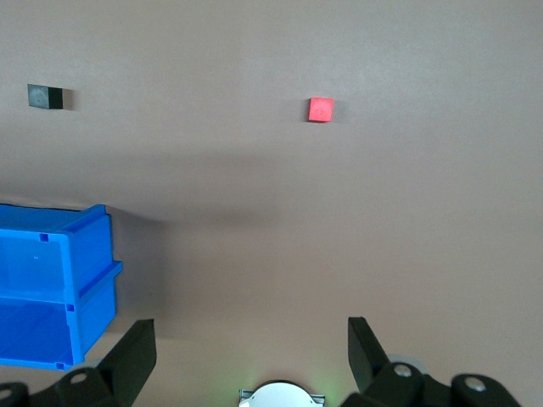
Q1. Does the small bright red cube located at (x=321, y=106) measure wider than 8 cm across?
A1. no

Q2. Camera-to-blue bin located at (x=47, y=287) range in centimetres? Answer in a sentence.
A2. From the lens, the blue bin located at (x=47, y=287) is about 66.1 cm away.

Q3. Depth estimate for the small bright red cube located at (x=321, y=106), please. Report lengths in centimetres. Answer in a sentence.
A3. The range from the camera to the small bright red cube located at (x=321, y=106) is 51.6 cm.

